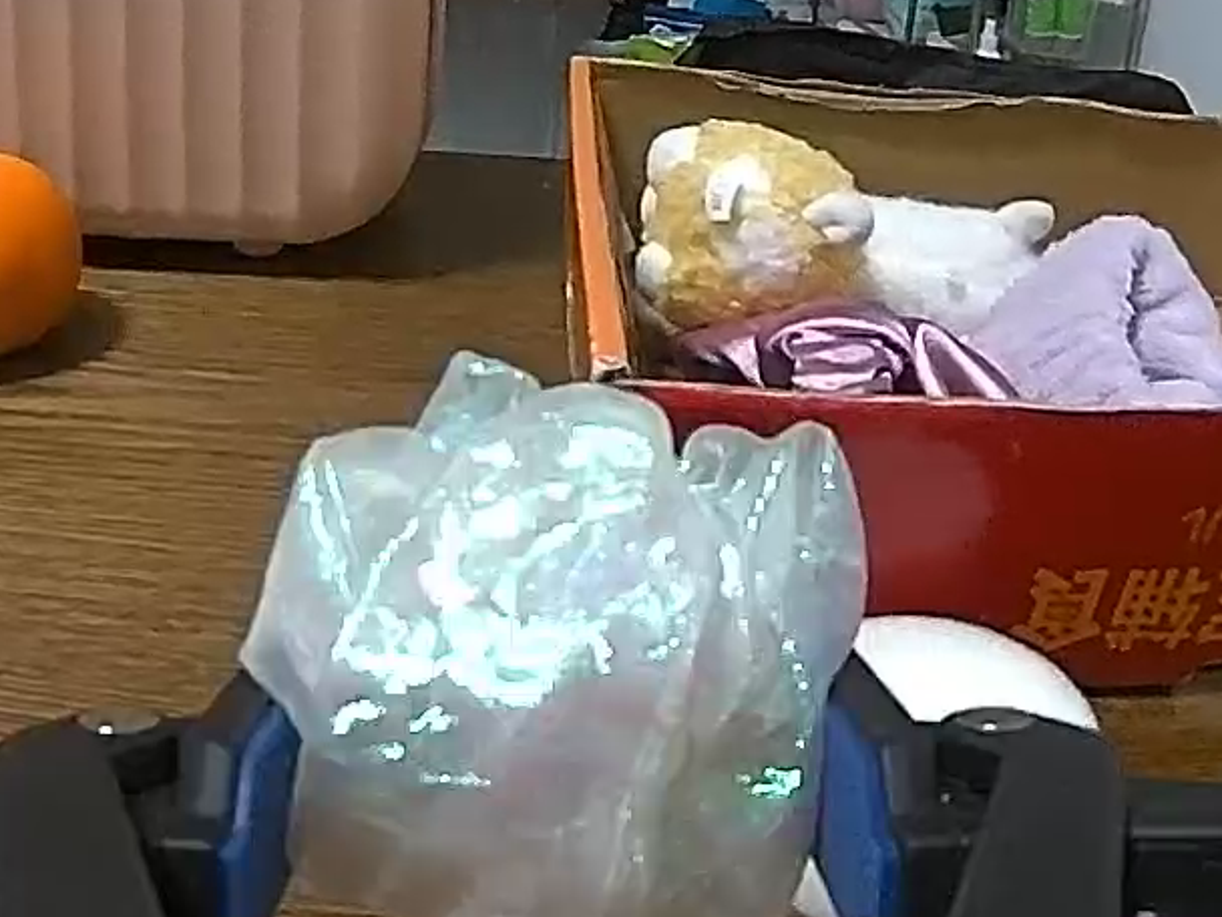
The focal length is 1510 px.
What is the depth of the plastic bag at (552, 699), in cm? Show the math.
Actual size ≈ 4.8 cm
Edges: (250, 633), (813, 756)
Size in the image = √((813 - 250)² + (756 - 633)²) = 576 px
Distance from the camera = focal length × actual size / size in the image = 1510 × 4.8 / 576 = 12.6 cm
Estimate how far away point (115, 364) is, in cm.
40.4
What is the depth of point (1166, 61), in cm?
189.2
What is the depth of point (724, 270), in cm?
35.3
